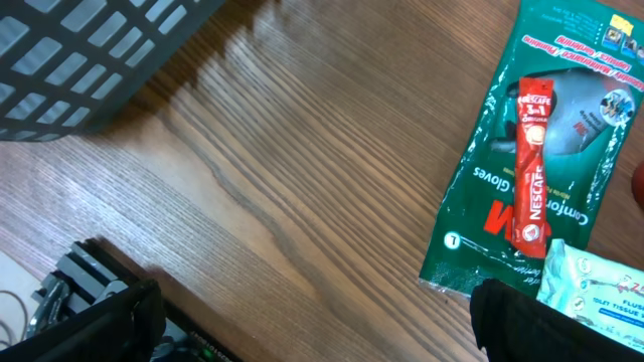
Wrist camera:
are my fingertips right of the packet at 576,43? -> no
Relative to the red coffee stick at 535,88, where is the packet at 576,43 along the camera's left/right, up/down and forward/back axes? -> 3.8 centimeters right, 4.1 centimeters up, 0.3 centimeters forward
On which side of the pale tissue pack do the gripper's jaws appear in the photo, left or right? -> left
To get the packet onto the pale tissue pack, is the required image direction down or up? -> down
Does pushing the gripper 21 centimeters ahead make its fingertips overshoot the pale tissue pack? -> yes
